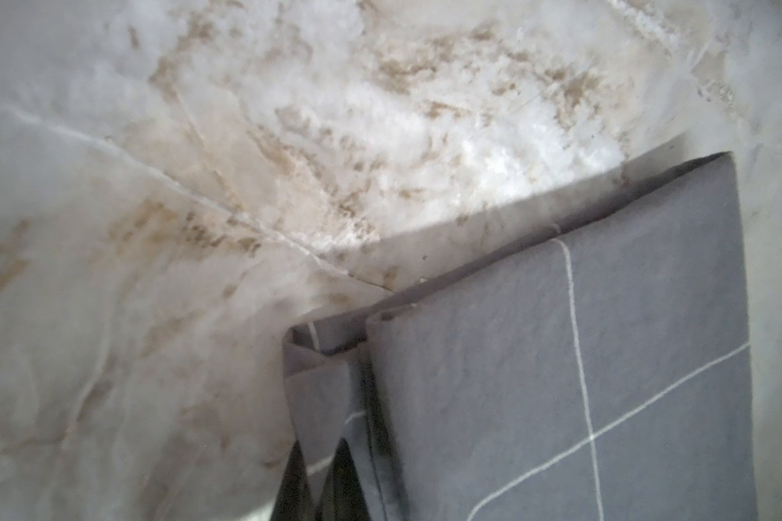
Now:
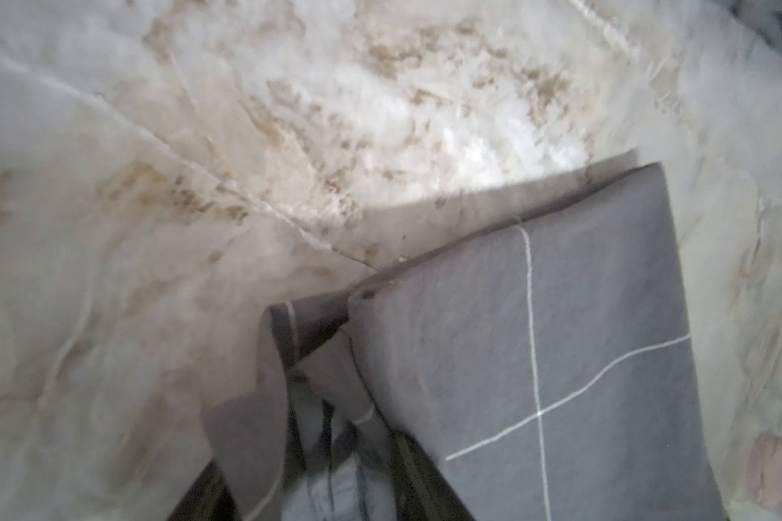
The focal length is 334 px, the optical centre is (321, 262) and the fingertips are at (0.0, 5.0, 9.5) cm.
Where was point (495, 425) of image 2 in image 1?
[545, 453]
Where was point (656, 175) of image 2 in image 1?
[723, 170]
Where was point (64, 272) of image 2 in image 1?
[81, 315]
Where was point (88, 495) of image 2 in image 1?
out of view
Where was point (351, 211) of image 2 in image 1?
[367, 235]
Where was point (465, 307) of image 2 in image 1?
[507, 332]
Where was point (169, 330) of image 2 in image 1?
[186, 367]
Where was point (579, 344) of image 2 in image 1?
[632, 360]
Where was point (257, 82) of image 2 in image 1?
[265, 111]
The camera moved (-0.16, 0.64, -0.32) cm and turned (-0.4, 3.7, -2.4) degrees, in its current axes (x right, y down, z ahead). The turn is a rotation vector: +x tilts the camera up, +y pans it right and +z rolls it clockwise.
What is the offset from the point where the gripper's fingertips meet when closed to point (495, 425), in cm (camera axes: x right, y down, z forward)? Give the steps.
In image 1: (545, 453)
Lens distortion: small
Corrected for the turn = (545, 453) rotated by (0.4, -3.7, 2.4) degrees = (507, 451)
Parallax in y = 451 - 425 = 26 px
Pixels from centre = 451 - 262 = 189 px
Depth = (focal length · move down - pixels from centre · move ahead) / parallax = (334 · 0.64 - 189 · (-0.32)) / 26 = (213.76 - (-60.48)) / 26 = 274.24 / 26 = 10.5 cm
Right of the camera ≈ 5.5 cm
Down from the camera ≈ 4.8 cm
Offset = (right, down, depth) - fingertips = (5.5, 4.8, 10.5) - (0.0, 5.0, 9.5) = (5.5, -0.2, 1.0) cm
If I closed now, would that point be between the fingertips? no
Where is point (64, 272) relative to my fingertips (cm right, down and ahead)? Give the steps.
In image 1: (81, 315)
Lens distortion: small
Corrected for the turn = (81, 315) rotated by (0.4, -3.7, 2.4) degrees = (45, 304)
Parallax in y = 304 - 272 = 32 px
Pixels from centre = 304 - 262 = 42 px
Depth = (focal length · move down - pixels from centre · move ahead) / parallax = (334 · 0.64 - 42 · (-0.32)) / 32 = (213.76 - (-13.44)) / 32 = 227.2 / 32 = 7.1 cm
Right of the camera = (x - centre x) · depth / focal length = (64 - 321) · 7.1 / 334 = -5.5 cm
Down from the camera = (y - centre y) · depth / focal length = (272 - 262) · 7.1 / 334 = 0.2 cm
Offset = (right, down, depth) - fingertips = (-5.5, 0.2, 7.1) - (0.0, 5.0, 9.5) = (-5.5, -4.8, -2.4) cm
If I closed now, would that point be between the fingertips? no
